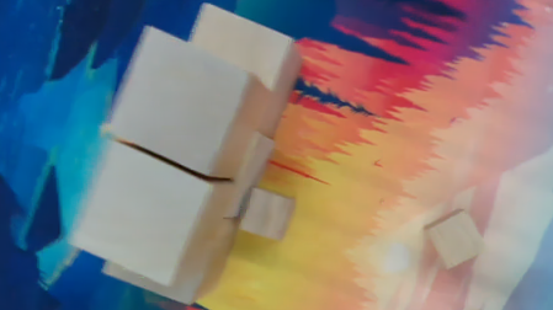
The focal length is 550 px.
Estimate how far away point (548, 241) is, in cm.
39.9
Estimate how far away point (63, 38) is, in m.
0.411
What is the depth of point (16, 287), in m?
0.425
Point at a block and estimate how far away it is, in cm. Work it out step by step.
Pixel: (190, 101)
Edge pixels: (124, 77), (253, 134)
Size in the image = √((253 - 124)² + (134 - 77)²) = 141 px
True size ≈ 7.7 cm
Depth = focal length × true size / size in the image = 550 × 7.7 / 141 = 30.0 cm
